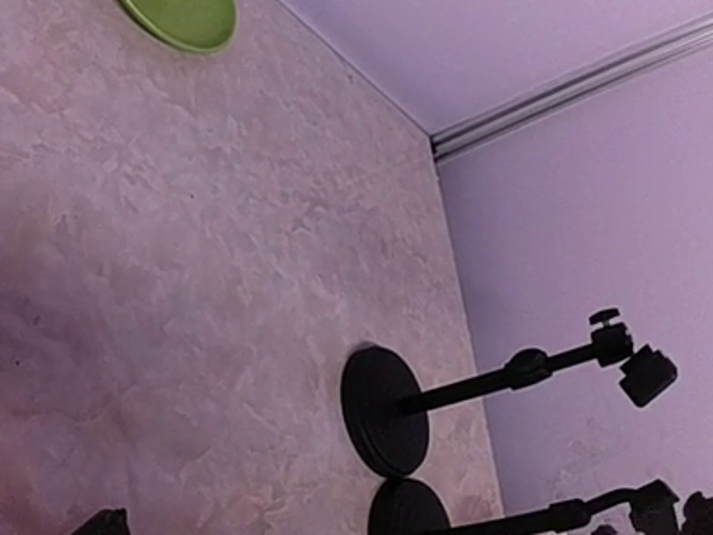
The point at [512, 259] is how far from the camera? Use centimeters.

Depth: 84.5 cm.

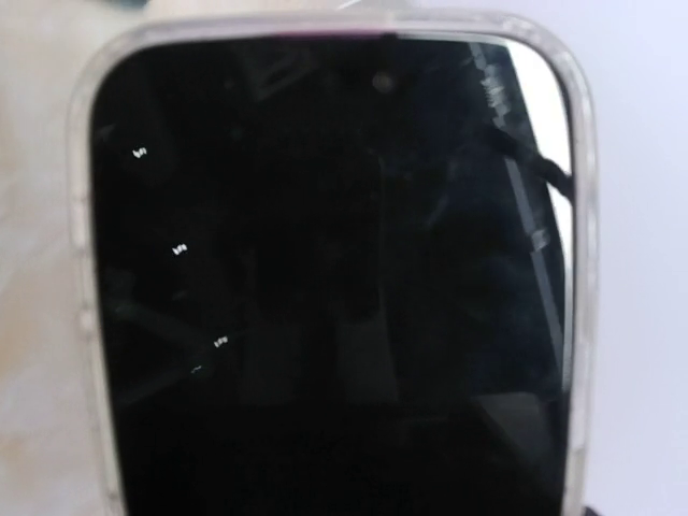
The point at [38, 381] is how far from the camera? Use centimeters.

Depth: 19.3 cm.

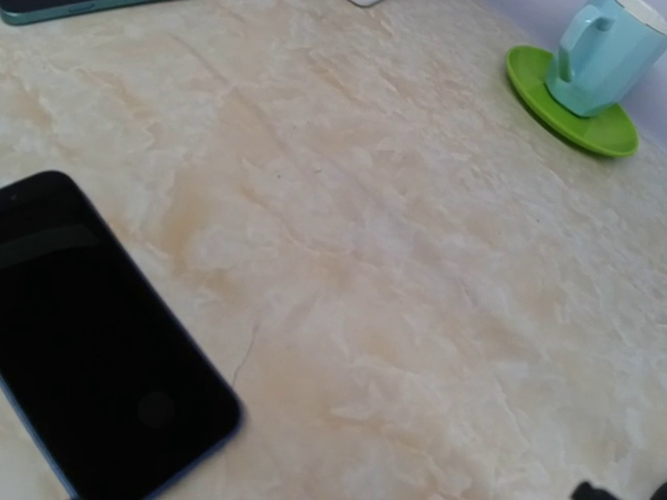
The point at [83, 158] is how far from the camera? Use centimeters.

Depth: 25.2 cm.

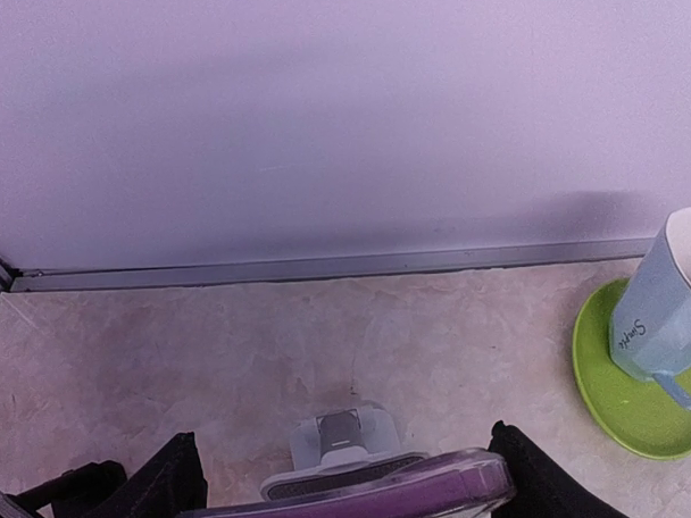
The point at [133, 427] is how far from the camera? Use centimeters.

Depth: 24.5 cm.

